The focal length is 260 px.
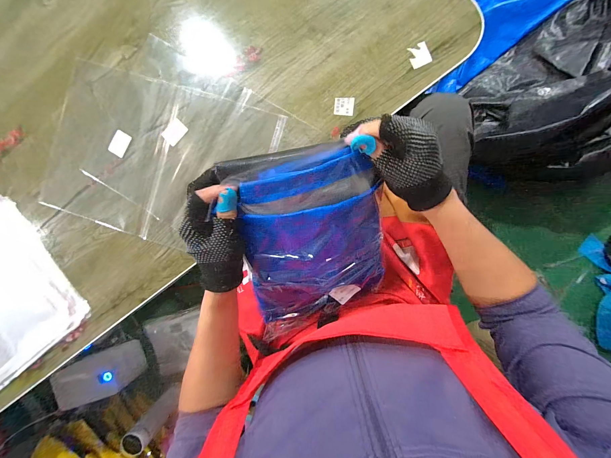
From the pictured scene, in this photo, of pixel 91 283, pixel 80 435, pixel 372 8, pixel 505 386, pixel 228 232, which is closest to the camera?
pixel 505 386

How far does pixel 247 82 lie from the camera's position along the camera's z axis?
42.8cm

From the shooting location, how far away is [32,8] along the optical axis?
1.503 feet

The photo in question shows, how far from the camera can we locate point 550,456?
0.154 metres

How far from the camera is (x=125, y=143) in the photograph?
1.455 feet

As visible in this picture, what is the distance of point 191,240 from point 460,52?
0.468m

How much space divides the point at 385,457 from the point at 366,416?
3.3cm

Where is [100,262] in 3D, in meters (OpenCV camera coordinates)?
(-0.350, 0.056, 0.445)

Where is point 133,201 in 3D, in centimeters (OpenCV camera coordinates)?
(-29.4, -4.7, 44.6)

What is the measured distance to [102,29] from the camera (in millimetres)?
446

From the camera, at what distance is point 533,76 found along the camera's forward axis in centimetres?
69.2

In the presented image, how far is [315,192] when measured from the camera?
28.7 centimetres

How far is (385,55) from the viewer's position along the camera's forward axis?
0.403 m

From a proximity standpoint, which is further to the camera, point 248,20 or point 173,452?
point 248,20

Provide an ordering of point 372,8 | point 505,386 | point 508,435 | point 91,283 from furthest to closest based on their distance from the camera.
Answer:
point 91,283, point 372,8, point 505,386, point 508,435

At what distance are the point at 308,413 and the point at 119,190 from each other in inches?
17.69

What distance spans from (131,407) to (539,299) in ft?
3.739

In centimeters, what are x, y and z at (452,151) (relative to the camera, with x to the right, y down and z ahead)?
(22.3, -11.7, 39.5)

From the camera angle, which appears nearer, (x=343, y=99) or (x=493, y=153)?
(x=343, y=99)

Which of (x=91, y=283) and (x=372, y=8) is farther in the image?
(x=91, y=283)

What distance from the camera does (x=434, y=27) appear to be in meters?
0.399

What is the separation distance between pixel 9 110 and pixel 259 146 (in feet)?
1.516

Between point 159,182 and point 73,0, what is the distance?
1.150 feet
